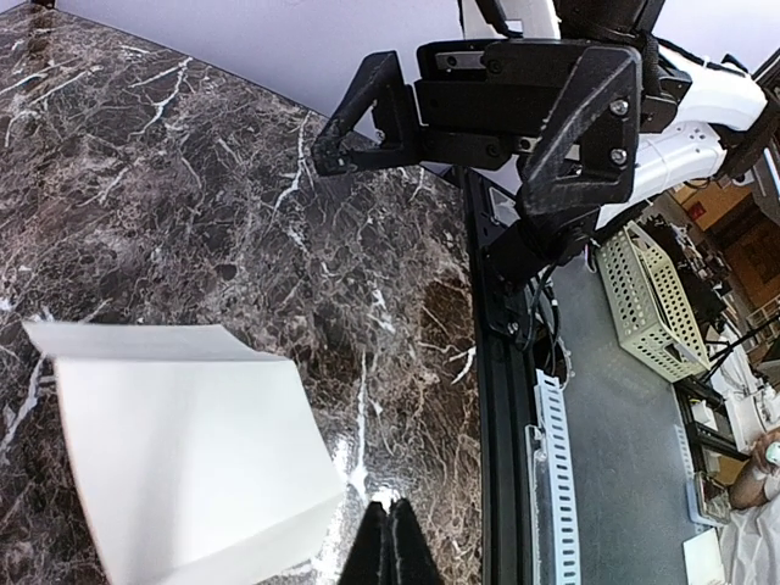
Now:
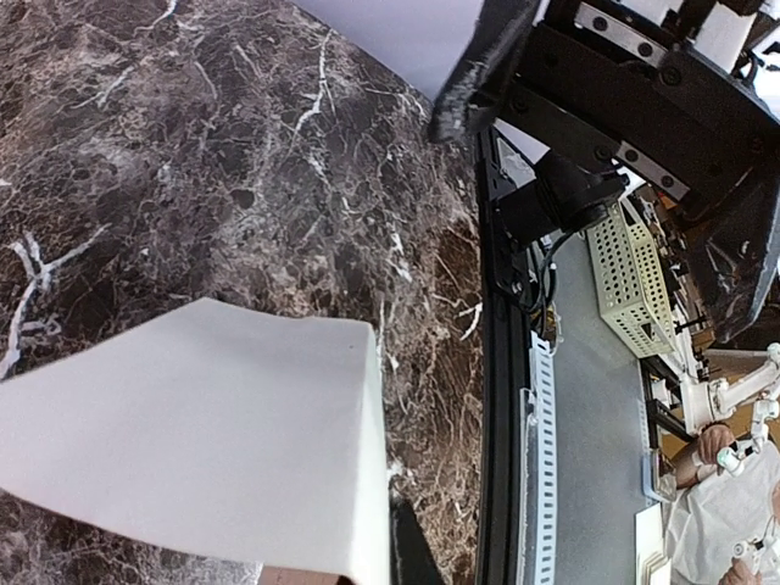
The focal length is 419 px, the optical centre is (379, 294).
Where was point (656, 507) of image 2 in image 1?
[709, 533]
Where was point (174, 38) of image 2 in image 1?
[163, 139]
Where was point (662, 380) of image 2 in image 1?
[702, 402]
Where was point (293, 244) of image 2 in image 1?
[273, 307]
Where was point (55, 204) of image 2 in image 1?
[66, 284]
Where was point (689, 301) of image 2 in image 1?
[739, 319]
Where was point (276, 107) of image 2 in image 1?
[256, 190]
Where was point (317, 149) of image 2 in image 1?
[296, 222]
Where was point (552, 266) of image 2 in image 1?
[554, 302]
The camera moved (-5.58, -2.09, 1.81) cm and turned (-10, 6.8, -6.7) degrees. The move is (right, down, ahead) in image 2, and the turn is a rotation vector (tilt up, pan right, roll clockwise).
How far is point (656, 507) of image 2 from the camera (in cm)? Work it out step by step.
In image 1: (709, 533)
Lens distortion: too large to triangulate
Depth by eye ≈ 55.7 cm
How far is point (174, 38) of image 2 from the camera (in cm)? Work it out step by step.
In image 1: (163, 139)
Lens distortion: too large to triangulate
Depth by eye ≈ 26.5 cm
